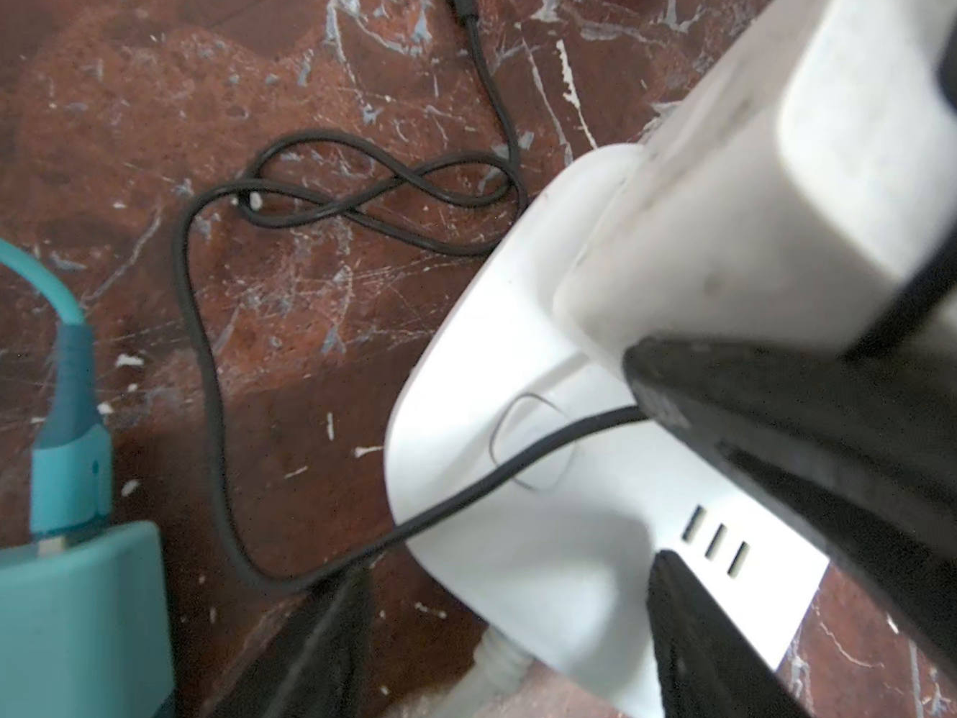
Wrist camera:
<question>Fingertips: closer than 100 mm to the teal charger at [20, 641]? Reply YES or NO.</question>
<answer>YES</answer>
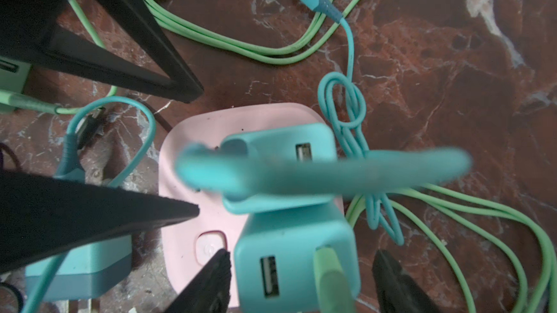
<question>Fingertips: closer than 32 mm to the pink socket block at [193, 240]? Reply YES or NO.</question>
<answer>NO</answer>
